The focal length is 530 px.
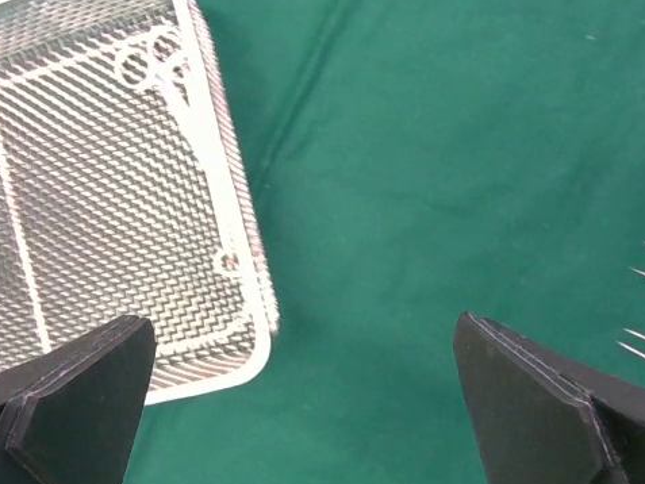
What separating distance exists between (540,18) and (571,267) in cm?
15.2

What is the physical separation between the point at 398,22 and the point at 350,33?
30mm

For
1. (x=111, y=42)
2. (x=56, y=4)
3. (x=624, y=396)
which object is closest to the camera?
(x=624, y=396)

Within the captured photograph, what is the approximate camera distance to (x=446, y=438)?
1.111 ft

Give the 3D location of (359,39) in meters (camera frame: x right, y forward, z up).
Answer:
(0.023, 0.341, 0.128)

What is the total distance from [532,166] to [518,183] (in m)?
0.013

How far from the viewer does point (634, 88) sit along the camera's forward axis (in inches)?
12.64

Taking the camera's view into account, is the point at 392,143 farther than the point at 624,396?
Yes

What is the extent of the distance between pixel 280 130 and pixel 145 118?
0.093 metres

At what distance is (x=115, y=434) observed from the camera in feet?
0.393

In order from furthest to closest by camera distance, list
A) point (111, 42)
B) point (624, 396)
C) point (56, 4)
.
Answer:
point (111, 42) → point (56, 4) → point (624, 396)

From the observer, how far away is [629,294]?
1.064 ft

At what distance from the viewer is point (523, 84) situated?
1.080ft

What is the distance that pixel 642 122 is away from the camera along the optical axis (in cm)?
32.1

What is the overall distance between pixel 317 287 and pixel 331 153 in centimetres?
8.7

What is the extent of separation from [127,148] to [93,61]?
6.4 cm

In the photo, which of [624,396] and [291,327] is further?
[291,327]

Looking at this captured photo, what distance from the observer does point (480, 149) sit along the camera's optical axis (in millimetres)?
333

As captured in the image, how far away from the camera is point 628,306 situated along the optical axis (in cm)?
32.5

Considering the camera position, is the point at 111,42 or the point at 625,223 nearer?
the point at 625,223

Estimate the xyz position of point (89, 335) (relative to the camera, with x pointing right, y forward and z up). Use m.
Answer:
(-0.053, 0.119, -0.021)

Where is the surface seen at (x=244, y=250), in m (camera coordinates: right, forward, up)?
(-0.042, 0.284, -0.005)

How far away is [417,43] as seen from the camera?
33.6cm
